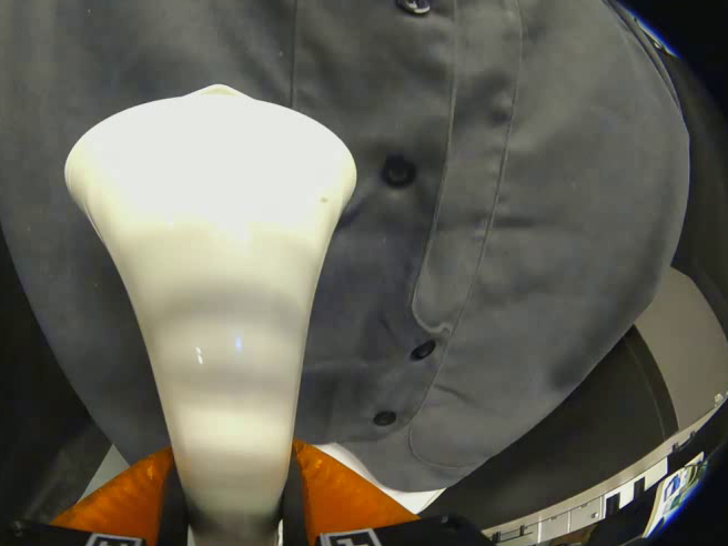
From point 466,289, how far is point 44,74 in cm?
24.5

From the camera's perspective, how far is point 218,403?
89 millimetres

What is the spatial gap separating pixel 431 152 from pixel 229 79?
9.4 centimetres

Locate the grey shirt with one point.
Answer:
[548, 174]

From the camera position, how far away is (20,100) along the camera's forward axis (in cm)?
9.3

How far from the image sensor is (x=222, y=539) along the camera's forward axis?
0.080 meters

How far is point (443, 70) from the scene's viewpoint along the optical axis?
0.451 ft

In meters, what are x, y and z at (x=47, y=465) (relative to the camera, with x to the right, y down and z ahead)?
(-0.861, 0.662, 0.606)

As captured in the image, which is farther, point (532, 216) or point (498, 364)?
point (498, 364)

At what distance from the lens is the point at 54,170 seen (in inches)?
4.68

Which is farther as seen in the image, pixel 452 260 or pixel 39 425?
pixel 39 425

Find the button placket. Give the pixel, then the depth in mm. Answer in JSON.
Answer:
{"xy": [401, 168], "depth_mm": 159}

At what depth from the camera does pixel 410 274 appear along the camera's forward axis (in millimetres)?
183

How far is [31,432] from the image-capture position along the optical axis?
57.0cm

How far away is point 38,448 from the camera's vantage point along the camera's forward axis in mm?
583

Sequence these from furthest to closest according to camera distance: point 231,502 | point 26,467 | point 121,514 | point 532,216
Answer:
1. point 26,467
2. point 532,216
3. point 231,502
4. point 121,514

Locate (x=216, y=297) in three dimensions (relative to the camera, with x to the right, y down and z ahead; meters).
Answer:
(-0.039, 0.008, 0.091)

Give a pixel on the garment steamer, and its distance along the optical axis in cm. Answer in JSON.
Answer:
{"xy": [213, 251], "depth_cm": 9.1}

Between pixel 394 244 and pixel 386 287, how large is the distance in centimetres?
2.6

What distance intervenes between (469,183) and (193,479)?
17.7 centimetres
